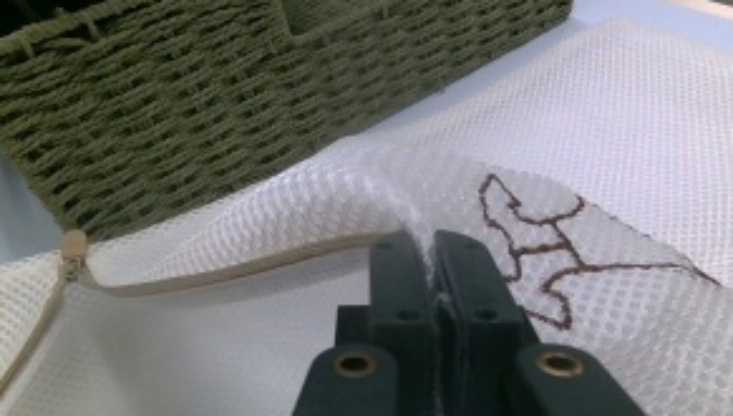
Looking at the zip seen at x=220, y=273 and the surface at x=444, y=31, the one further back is the surface at x=444, y=31.
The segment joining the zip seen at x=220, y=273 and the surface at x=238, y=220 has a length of 2.8 centimetres.
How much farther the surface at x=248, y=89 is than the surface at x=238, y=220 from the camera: 8.8 centimetres.
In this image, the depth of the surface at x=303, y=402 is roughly 6.3 centimetres.
